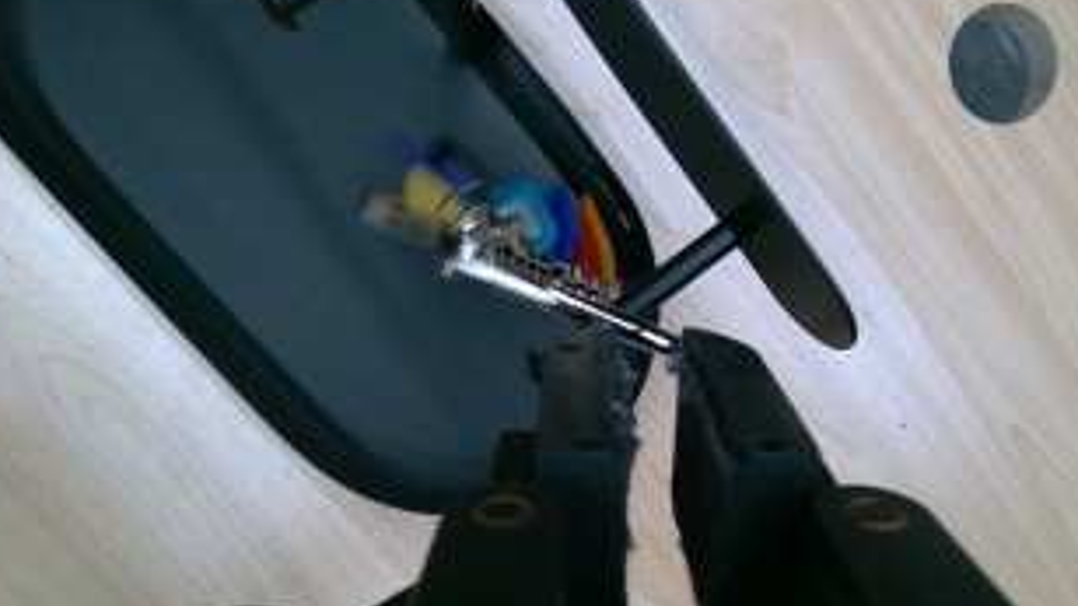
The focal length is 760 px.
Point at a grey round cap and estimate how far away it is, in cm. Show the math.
Pixel: (1002, 61)
Endpoints: (1004, 5), (1004, 124)
Span in the image = 124 − 5 = 119 px
Real span ≈ 5.1 cm
Depth = focal length × real span ÷ span in the image = 760 × 5.1 ÷ 119 = 32.6 cm
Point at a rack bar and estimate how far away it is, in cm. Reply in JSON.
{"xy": [684, 106], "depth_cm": 11.7}
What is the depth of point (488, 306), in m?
0.309
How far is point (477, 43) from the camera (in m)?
0.289
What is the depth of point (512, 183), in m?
0.304
